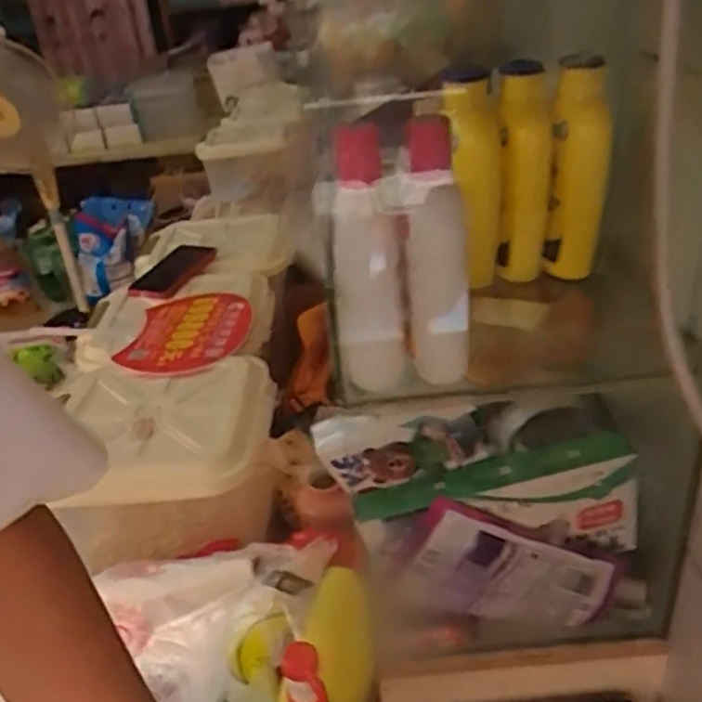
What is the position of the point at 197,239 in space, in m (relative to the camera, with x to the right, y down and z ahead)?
(-0.263, -0.192, 1.227)

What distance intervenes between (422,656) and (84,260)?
253.2cm

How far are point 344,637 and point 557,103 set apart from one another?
1.564 ft

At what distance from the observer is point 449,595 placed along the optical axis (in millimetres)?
523

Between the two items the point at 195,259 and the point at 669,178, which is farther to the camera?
the point at 195,259

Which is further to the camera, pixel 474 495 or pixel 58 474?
pixel 474 495

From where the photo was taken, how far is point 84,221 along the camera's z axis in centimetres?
269.6

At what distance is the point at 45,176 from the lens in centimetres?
233.8

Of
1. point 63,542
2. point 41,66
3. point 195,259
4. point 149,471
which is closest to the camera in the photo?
point 63,542

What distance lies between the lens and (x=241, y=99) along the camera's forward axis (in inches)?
90.99

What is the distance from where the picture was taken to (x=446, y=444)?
478 millimetres

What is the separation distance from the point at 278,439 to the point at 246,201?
93.9 cm

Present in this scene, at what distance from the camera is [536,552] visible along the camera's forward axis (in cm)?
49.5

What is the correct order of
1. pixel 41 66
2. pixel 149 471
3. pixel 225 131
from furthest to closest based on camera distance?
pixel 41 66, pixel 225 131, pixel 149 471

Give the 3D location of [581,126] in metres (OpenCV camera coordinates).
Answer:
(0.157, -0.152, 0.486)

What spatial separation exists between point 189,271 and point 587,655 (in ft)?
2.697

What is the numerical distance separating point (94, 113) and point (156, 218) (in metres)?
0.431

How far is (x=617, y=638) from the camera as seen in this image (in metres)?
0.547

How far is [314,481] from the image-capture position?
946mm

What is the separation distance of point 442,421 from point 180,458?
0.382 meters

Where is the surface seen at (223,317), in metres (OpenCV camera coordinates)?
(-0.181, -0.048, 1.013)

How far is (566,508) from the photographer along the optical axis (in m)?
0.493

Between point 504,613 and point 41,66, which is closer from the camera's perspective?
point 504,613
